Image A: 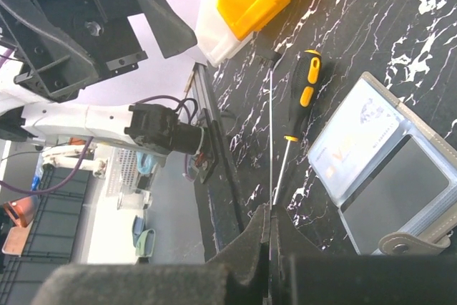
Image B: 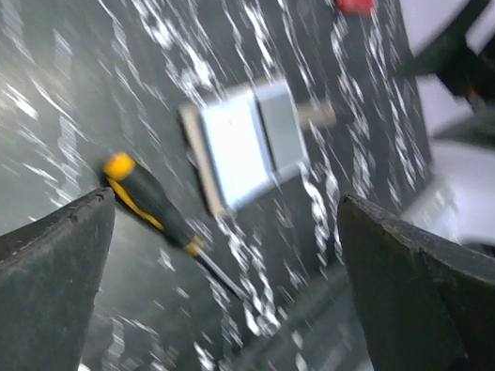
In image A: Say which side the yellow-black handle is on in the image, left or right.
right
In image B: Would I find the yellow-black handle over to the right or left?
left
